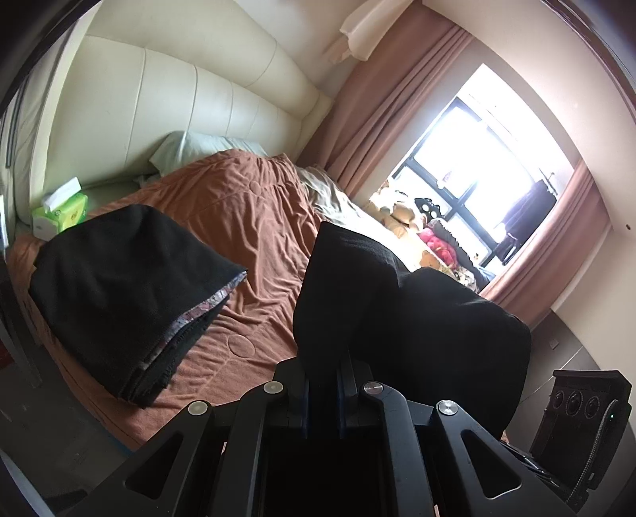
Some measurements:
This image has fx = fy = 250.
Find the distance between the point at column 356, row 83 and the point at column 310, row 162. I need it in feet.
Looks like 2.2 ft.
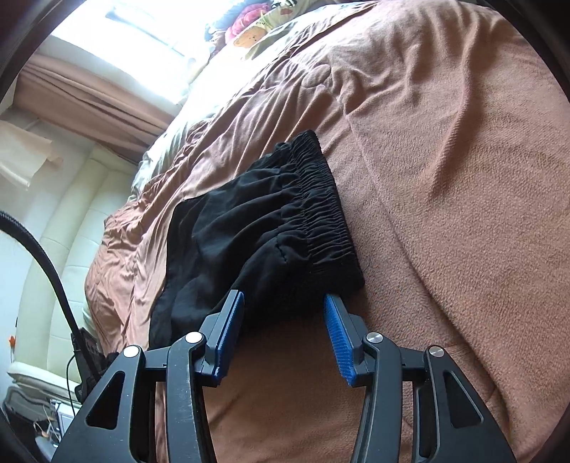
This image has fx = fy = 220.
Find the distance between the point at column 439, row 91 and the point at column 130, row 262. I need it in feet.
Looks like 2.7 ft.
